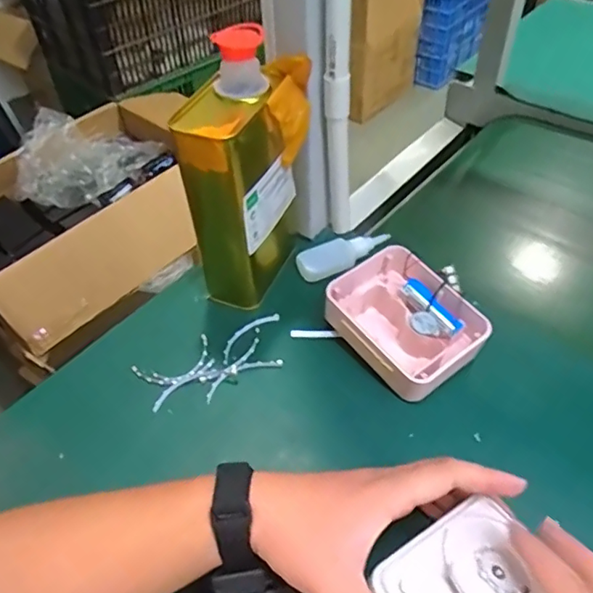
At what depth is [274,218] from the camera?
1.733ft

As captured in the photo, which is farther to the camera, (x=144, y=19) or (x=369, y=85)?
(x=369, y=85)

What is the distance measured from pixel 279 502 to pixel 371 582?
0.240 ft

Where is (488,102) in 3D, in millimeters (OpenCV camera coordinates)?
(301, -304, 868)

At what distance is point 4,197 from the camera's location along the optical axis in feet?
4.493

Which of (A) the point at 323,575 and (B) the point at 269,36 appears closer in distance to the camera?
(A) the point at 323,575

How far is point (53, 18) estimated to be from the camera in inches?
59.63

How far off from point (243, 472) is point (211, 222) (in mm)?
238

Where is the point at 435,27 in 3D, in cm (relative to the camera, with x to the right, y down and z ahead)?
(51.1, -99.1, 204.1)

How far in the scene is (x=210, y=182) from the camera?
464 millimetres

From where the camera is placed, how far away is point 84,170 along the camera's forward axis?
130.7 cm

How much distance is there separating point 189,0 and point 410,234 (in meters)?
1.093

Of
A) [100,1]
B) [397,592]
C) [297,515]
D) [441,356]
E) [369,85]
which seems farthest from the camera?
[369,85]

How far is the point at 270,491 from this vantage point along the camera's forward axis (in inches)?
14.26

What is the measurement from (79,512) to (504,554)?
27.9 centimetres

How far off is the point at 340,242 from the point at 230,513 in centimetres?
32.7

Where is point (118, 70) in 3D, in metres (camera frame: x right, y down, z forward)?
(-0.470, -0.598, 1.462)

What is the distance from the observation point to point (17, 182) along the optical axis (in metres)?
1.383

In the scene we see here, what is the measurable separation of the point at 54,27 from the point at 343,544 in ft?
5.558

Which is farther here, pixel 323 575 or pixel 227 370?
pixel 227 370

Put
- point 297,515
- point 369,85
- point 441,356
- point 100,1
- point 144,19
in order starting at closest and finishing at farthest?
point 297,515, point 441,356, point 100,1, point 144,19, point 369,85

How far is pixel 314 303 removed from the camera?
1.890ft

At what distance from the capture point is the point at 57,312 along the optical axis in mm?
1351
